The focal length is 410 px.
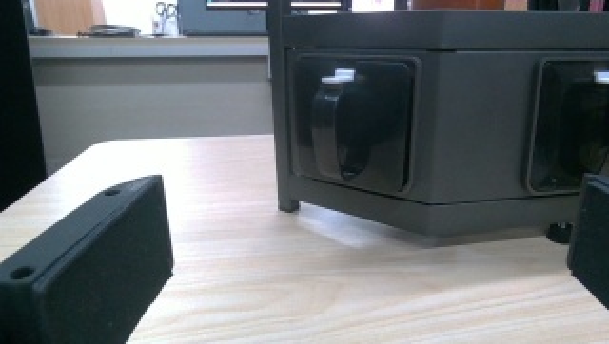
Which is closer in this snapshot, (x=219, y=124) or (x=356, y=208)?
(x=356, y=208)

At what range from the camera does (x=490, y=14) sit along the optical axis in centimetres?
17.8

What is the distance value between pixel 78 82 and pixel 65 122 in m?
0.160

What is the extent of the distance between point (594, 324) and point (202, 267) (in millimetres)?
171

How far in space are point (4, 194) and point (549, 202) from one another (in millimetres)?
1429

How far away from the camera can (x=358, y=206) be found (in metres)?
0.230

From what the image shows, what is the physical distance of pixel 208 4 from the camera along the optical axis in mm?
1824

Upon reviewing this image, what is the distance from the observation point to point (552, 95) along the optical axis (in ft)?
0.635

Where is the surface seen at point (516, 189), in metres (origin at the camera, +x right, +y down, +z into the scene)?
(0.111, 0.009, 0.210)

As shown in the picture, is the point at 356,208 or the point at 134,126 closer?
the point at 356,208

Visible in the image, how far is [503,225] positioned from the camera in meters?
0.215

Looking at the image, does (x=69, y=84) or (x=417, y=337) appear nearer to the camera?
(x=417, y=337)

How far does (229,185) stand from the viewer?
0.319m

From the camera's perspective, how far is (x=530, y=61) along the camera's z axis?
0.620 feet

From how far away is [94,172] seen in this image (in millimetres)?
364

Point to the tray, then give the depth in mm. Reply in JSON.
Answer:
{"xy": [495, 124], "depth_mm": 196}

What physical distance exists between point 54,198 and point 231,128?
136.3 centimetres

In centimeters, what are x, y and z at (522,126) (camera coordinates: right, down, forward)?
(10.9, -2.3, 19.9)
